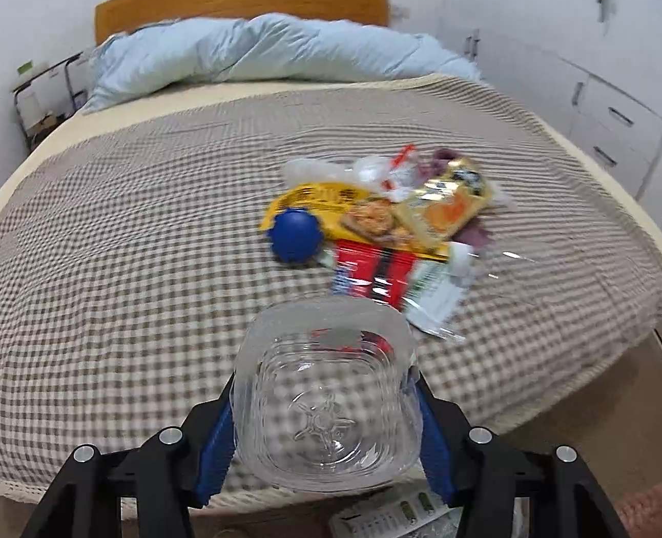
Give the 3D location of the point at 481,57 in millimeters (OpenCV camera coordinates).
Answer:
(925, -1332, 1469)

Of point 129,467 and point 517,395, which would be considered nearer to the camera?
point 129,467

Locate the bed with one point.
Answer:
(133, 239)

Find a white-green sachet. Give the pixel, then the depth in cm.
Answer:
(436, 295), 28.3 cm

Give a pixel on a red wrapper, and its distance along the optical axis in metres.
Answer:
[372, 272], 0.265 metres

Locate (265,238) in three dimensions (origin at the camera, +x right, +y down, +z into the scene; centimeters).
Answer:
(-7.0, -3.3, 33.5)

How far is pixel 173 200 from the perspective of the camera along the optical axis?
40.5cm

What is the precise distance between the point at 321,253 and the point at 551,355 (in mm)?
254

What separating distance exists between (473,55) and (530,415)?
2114 mm

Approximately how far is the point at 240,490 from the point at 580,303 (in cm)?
41.0

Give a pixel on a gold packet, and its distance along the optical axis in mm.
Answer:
(451, 203), 329 mm

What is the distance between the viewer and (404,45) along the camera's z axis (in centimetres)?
84.5

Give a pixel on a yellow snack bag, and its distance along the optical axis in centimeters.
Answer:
(354, 213), 32.5 centimeters

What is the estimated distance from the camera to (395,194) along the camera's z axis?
349mm

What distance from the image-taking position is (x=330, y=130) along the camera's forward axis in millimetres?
564

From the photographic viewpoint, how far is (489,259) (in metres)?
0.34

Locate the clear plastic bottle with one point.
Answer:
(326, 397)

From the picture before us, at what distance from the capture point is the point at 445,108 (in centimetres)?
73.9

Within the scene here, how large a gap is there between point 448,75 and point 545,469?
107.0 cm

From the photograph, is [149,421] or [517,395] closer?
[149,421]

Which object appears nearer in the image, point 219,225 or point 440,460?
point 440,460

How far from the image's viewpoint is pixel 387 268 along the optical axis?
0.877 ft

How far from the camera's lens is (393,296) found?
25.1 centimetres
